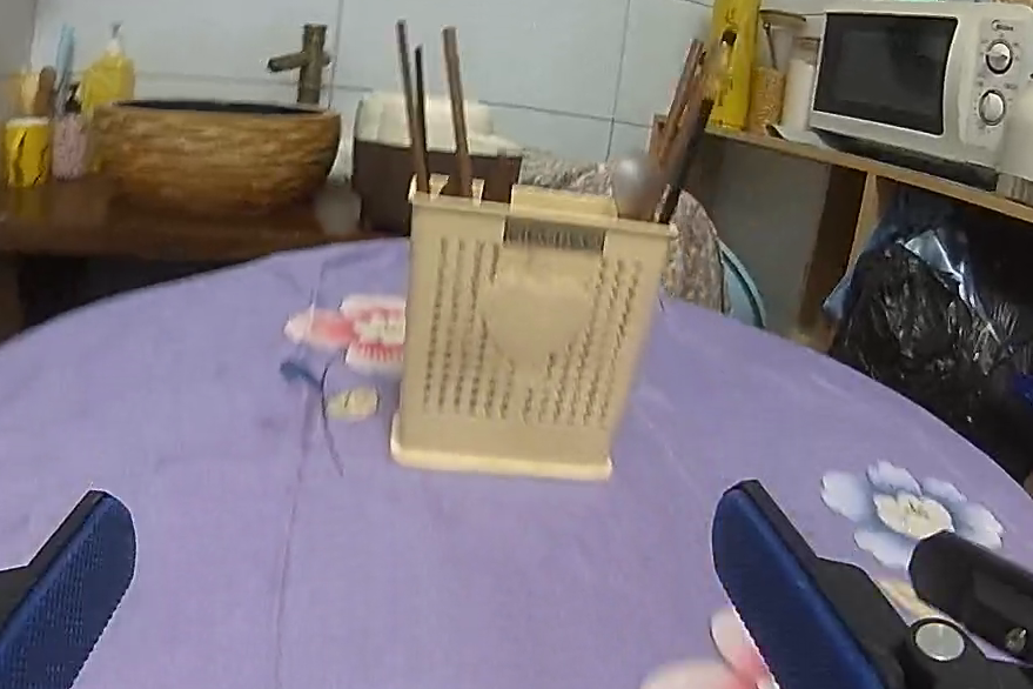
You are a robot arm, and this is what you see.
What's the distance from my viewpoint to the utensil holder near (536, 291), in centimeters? 37.3 cm.
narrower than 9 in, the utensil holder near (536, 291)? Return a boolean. True
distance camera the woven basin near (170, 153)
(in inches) 35.2 in.
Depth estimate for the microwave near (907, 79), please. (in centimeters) 90.6 cm.
